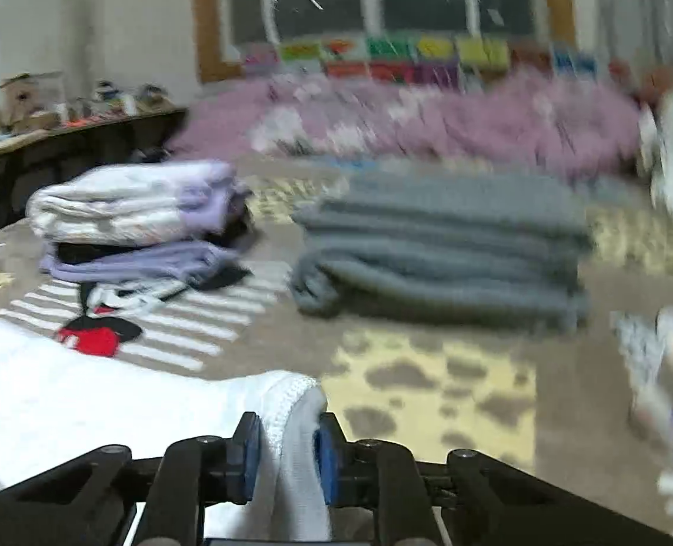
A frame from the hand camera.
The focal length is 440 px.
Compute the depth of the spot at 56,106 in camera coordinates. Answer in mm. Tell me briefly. About 1603 millimetres.
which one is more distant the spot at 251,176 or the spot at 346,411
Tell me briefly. The spot at 251,176, I'd say.
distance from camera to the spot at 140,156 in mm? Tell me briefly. Maybe 1633 millimetres.
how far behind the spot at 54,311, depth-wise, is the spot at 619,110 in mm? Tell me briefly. 658 millimetres farther.
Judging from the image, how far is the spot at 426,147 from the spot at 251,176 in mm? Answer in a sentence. It comes to 506 millimetres.
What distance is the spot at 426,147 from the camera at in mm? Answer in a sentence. The spot at 426,147 sits about 1172 millimetres away.
